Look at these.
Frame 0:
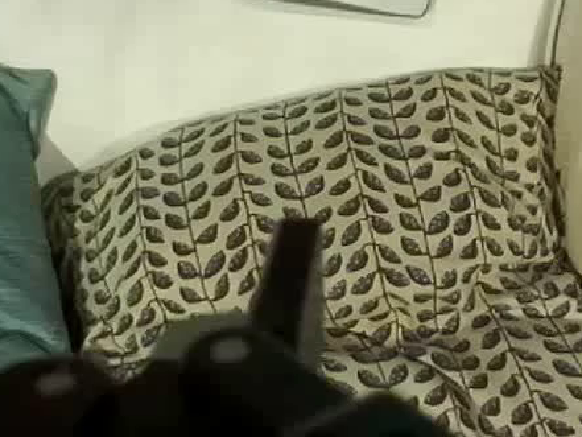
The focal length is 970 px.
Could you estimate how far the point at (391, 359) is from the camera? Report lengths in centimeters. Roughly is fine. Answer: 74 centimeters or so.
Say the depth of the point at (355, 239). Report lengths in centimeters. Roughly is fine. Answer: Its depth is about 73 centimeters.
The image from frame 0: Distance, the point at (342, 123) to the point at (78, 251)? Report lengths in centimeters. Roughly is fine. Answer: Somewhere around 23 centimeters.
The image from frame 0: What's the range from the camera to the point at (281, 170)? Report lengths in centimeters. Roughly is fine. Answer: The camera is 76 centimeters from the point at (281, 170).
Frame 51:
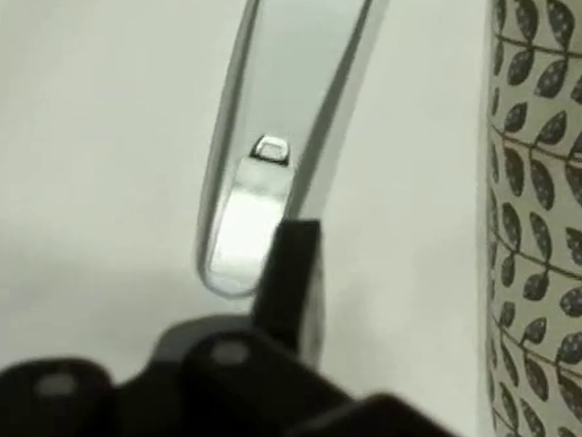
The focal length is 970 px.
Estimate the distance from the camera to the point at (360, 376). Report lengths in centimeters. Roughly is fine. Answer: 47 centimeters.
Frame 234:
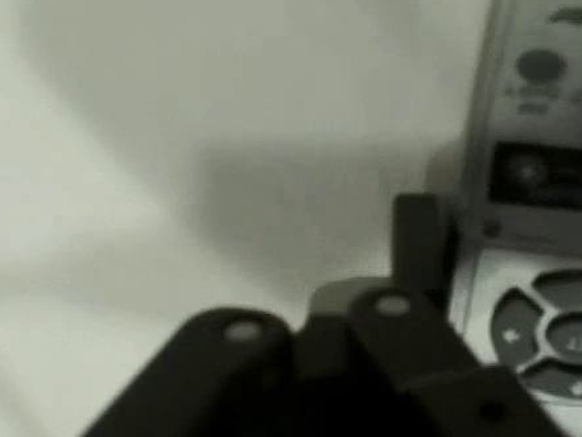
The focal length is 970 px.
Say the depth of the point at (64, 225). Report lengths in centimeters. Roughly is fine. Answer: 19 centimeters, roughly.
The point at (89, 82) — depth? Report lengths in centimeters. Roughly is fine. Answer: 17 centimeters, roughly.
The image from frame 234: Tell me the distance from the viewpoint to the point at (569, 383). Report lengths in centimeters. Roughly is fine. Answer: Estimated at 15 centimeters.
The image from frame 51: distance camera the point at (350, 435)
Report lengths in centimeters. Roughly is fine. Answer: Its depth is about 9 centimeters.
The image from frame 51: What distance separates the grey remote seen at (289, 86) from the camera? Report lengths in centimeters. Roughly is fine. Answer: Somewhere near 41 centimeters.
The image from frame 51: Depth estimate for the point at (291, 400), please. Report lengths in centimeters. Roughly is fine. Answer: Its depth is about 11 centimeters.
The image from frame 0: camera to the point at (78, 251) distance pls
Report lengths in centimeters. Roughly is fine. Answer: 80 centimeters from the camera.
